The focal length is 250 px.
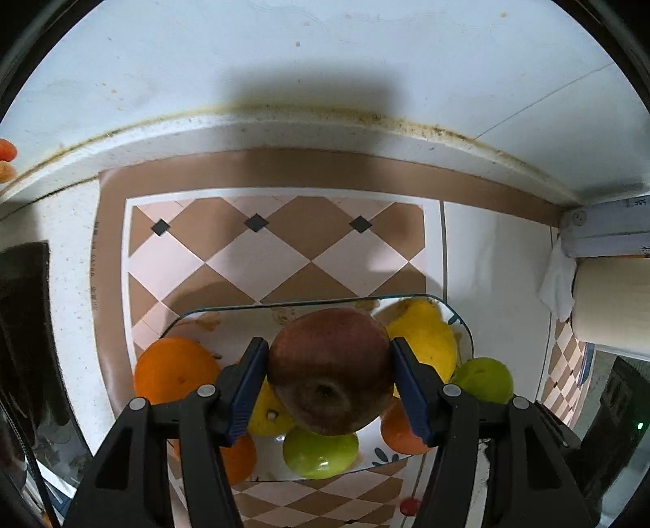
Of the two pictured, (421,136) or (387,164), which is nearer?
(421,136)

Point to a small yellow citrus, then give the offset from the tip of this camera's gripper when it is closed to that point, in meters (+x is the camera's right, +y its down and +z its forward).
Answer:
(269,418), offset (-0.031, 0.044, -0.013)

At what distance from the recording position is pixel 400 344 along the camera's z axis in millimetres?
101

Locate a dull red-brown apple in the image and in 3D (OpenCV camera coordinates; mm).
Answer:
(331, 370), at (2, 34, 85)

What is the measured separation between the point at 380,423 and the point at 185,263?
0.695ft

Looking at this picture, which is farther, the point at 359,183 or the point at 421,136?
the point at 359,183

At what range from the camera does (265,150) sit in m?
0.178

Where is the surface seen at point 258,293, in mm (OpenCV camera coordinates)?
(-50, 14, 181)

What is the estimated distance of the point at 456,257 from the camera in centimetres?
21.2

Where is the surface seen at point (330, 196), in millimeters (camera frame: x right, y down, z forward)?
(4, -62, 190)

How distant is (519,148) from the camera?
0.158 metres

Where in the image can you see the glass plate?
(466,329)

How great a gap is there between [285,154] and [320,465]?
0.234 m

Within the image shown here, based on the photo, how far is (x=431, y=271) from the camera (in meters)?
0.207

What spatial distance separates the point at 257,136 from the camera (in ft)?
0.520

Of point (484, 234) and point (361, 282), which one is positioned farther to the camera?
point (484, 234)

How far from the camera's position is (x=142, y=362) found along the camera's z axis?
0.111m

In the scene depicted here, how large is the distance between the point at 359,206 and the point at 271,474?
240mm

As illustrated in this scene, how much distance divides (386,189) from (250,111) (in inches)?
4.96

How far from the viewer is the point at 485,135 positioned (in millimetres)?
154
